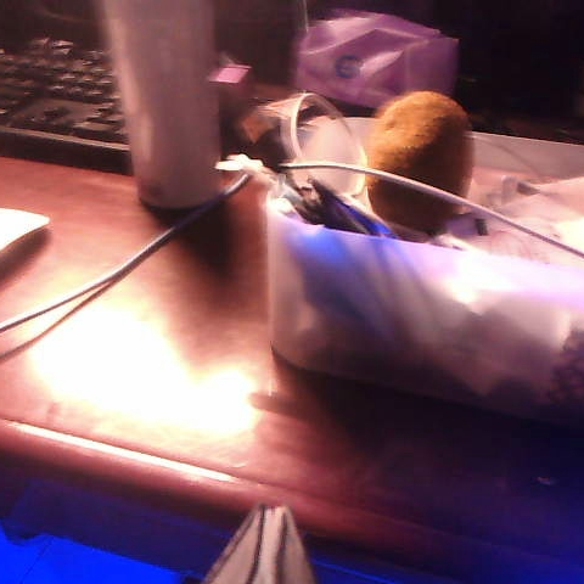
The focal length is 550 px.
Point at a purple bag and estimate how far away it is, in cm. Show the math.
Location: (358, 57)
Edges: (297, 50), (456, 70)
Span in pixels = sqrt((456 - 297)^2 + (70 - 50)^2) = 160 px
Physical span ≈ 16.1 cm
Distance = focal length * physical span / span in pixels = 550 * 16.1 / 160 = 55.3 cm
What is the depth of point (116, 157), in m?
0.459
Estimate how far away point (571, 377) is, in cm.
24.4
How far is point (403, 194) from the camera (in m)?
0.270
